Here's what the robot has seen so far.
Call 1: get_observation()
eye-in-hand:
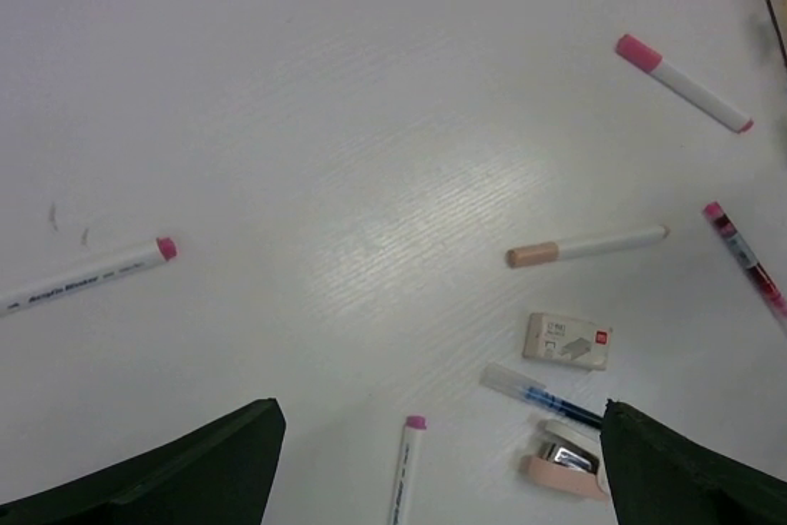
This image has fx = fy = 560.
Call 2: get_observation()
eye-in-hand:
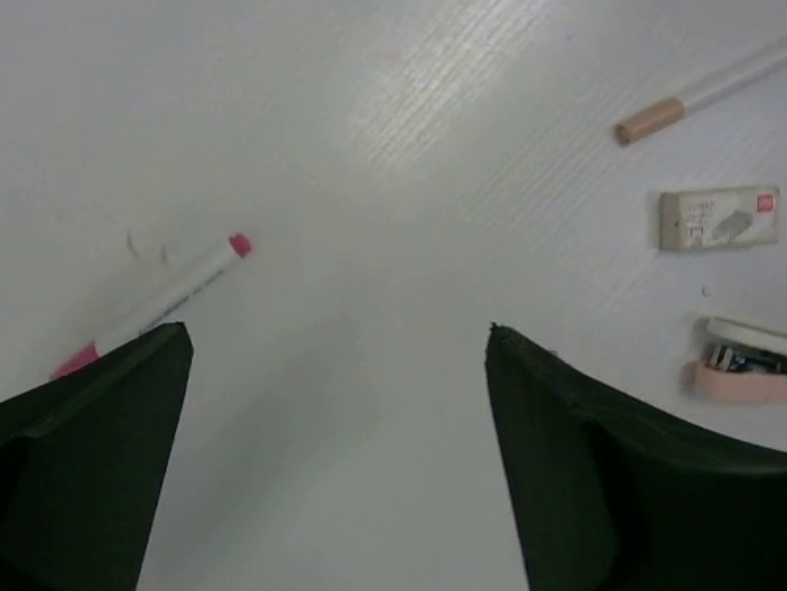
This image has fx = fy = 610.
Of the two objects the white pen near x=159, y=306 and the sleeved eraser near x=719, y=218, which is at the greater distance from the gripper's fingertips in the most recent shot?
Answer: The sleeved eraser.
